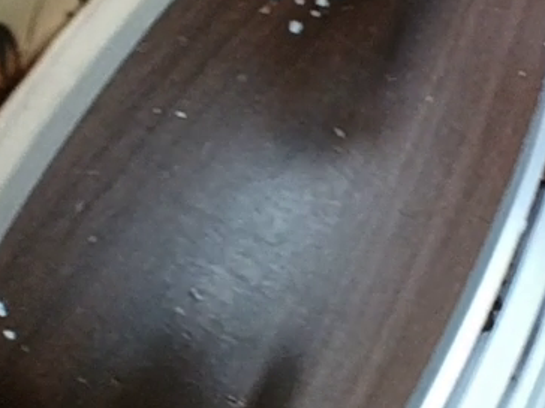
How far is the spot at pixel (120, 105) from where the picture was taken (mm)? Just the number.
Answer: 125
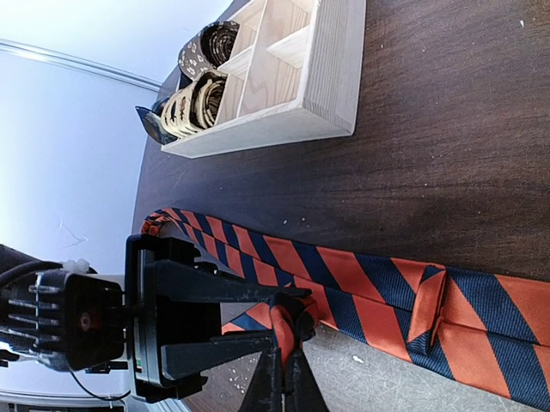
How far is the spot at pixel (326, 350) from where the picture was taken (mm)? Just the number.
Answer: 185
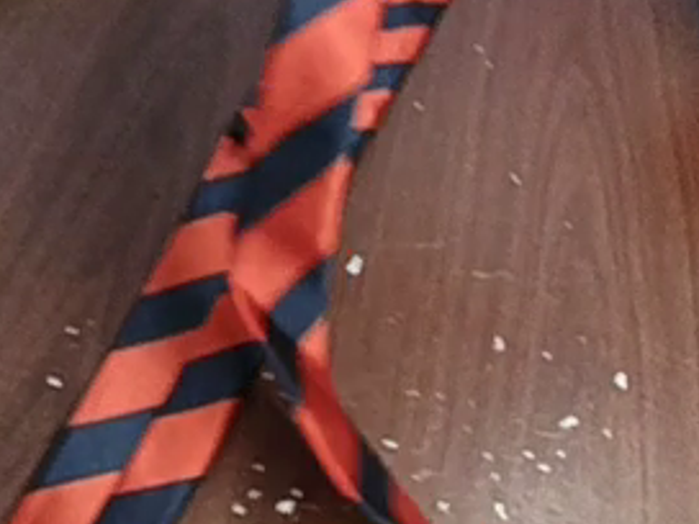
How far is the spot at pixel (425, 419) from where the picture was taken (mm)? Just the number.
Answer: 309
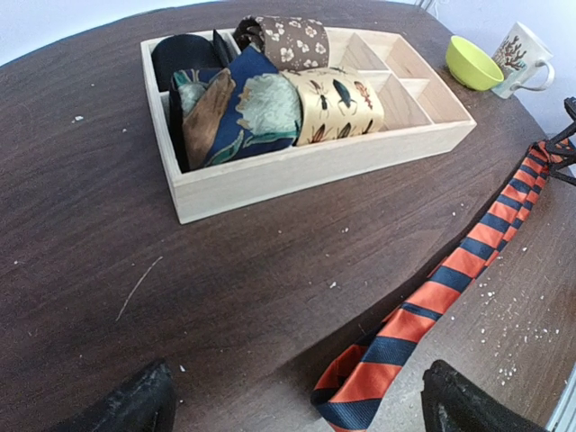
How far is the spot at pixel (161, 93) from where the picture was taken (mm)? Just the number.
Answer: 188
